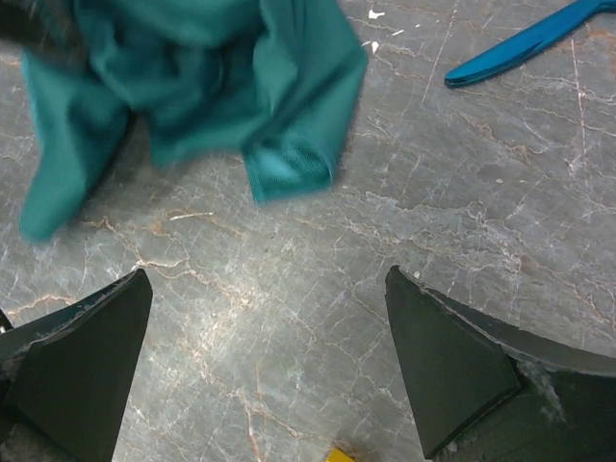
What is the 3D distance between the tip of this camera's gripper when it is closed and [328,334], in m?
0.120

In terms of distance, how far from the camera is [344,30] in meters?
0.293

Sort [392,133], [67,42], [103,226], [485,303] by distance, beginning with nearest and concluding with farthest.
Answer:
[67,42] → [485,303] → [392,133] → [103,226]

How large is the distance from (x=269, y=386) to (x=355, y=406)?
0.053m

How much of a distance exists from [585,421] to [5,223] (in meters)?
0.393

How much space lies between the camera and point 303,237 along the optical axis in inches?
10.70

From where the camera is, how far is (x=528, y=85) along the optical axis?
26.4 cm

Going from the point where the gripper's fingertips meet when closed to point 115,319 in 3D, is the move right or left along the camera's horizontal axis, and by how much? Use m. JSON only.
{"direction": "left", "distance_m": 0.039}

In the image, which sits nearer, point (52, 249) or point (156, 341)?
point (156, 341)

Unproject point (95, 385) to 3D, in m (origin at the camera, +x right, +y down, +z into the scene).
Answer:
(-0.053, 0.039, 0.099)

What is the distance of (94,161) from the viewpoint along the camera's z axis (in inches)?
11.10

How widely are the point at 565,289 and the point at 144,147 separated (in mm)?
291

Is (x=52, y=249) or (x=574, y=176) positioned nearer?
(x=574, y=176)

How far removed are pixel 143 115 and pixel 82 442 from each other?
0.901ft

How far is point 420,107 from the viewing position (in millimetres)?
274

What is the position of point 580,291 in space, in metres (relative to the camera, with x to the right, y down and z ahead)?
(0.146, 0.032, 0.236)

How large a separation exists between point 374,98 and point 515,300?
0.495 ft

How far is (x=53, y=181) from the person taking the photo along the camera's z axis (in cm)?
27.6

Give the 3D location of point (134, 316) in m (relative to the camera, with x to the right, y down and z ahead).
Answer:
(-0.055, 0.027, 0.127)

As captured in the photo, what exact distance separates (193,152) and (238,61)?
7.2 centimetres

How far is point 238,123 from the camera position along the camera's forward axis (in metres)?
0.286

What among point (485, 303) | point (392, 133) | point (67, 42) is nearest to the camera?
point (67, 42)

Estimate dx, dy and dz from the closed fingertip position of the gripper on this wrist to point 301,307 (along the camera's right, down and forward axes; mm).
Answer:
(11, 31, 114)

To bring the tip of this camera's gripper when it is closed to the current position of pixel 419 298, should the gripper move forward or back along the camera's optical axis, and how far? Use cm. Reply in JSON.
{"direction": "back", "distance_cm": 2.8}

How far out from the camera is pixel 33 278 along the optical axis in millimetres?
307

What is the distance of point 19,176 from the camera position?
0.330m
